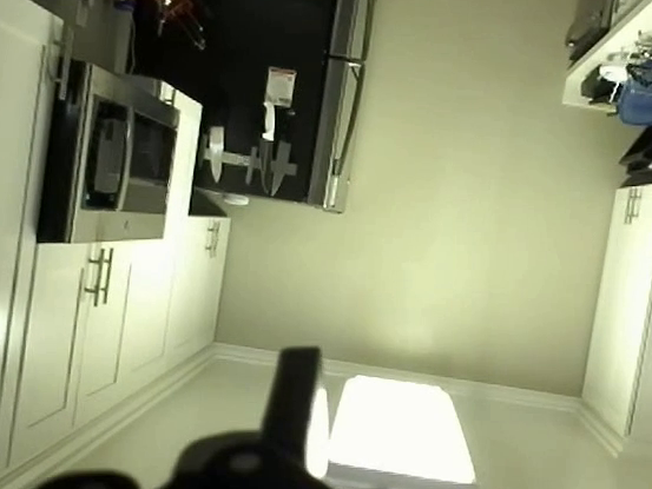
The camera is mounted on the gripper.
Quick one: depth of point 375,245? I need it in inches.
Depth: 167.4 in.
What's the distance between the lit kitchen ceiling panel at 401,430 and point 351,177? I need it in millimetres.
Straight line: 1643 mm.
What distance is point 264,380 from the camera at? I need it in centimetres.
Point 264,380 sits about 389.1 cm away.
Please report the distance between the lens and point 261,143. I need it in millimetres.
I'd say 3499 mm.
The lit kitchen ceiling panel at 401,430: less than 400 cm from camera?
yes
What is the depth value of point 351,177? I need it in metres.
I'd say 4.252 m.
